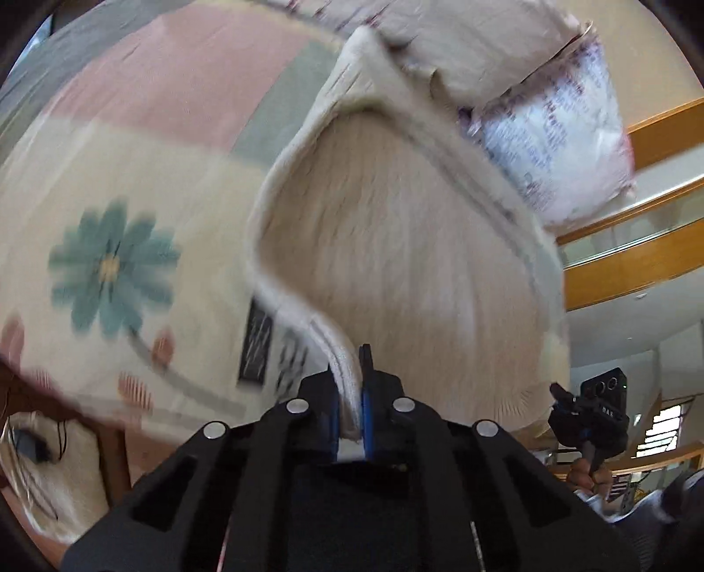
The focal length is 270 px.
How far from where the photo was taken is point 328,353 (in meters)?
0.10

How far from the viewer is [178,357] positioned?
0.09 m

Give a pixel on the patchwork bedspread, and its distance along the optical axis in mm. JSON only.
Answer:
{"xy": [145, 145], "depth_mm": 98}

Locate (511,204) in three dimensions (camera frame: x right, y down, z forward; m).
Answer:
(0.291, -0.153, 0.407)

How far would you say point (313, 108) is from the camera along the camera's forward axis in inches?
6.71

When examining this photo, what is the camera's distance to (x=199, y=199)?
114 millimetres

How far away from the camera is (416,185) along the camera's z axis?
0.738 ft

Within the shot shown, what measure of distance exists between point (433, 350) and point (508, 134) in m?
0.43

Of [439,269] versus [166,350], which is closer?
[166,350]

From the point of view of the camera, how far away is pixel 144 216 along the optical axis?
0.10m

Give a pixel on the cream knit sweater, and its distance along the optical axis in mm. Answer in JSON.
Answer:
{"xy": [396, 247], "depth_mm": 185}

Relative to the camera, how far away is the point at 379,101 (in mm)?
215

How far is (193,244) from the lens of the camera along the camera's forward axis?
10.9 cm

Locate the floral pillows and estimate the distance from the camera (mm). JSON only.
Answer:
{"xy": [559, 141], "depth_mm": 325}

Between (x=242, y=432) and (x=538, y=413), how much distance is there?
0.34 metres

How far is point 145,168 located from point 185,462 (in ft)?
0.43

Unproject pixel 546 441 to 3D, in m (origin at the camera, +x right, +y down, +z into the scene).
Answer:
(0.302, 0.235, 0.283)

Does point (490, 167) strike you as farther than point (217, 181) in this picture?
Yes

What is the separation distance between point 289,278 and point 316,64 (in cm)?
22.7

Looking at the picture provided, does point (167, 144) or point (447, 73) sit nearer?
point (167, 144)
